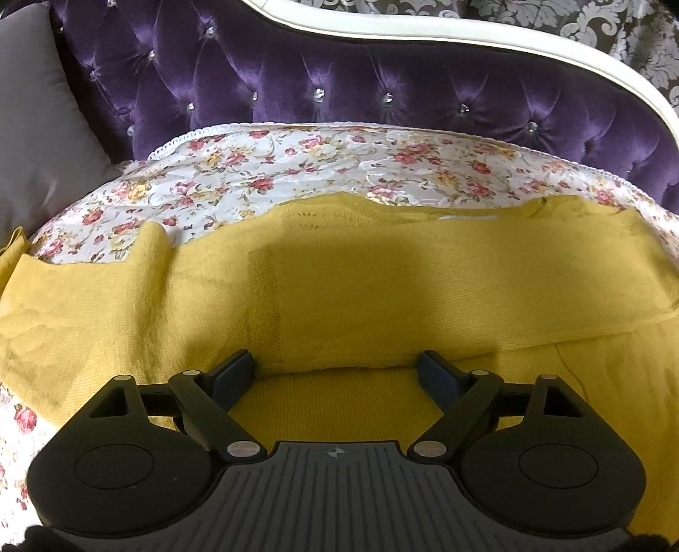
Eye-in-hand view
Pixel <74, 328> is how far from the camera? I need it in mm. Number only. 160
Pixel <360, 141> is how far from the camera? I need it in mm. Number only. 337
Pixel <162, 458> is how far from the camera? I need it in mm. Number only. 52
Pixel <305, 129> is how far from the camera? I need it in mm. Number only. 358
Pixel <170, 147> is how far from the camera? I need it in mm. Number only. 400
